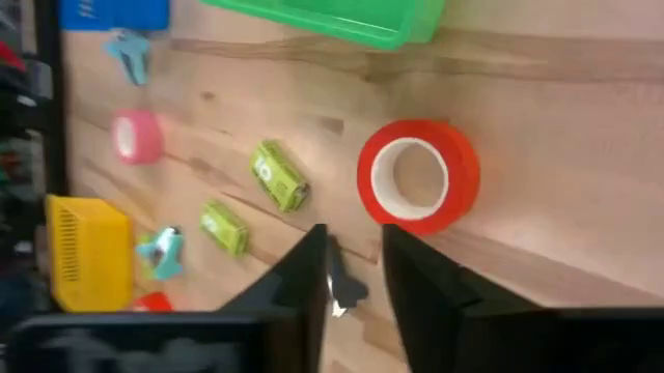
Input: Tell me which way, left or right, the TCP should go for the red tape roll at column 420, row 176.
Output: right
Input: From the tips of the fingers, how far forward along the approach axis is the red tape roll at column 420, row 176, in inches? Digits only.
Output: 3.6
